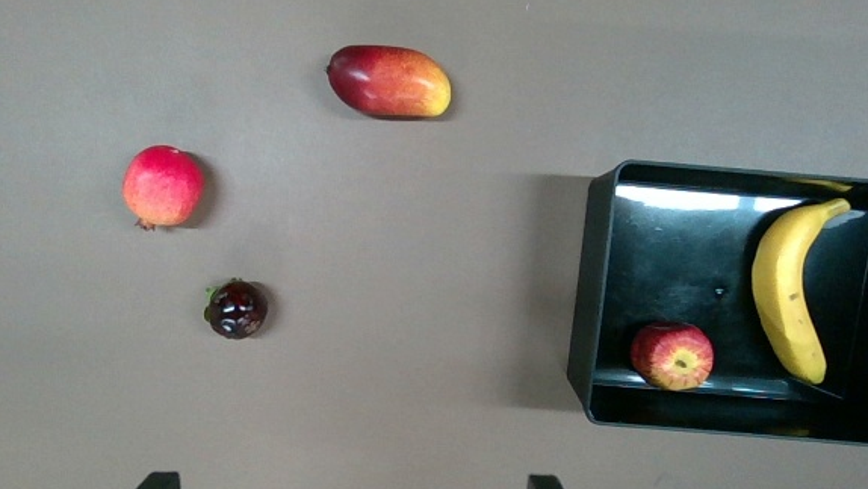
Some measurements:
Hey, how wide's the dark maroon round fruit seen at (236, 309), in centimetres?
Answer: 5.9 cm
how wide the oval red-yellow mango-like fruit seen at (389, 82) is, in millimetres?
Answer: 65 mm
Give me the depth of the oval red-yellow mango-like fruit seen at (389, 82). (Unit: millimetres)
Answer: 552 mm
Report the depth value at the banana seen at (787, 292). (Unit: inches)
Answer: 22.9 in
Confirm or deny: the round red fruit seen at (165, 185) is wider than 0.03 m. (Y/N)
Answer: Y
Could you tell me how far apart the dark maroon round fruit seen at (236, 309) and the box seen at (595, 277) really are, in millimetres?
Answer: 353 mm
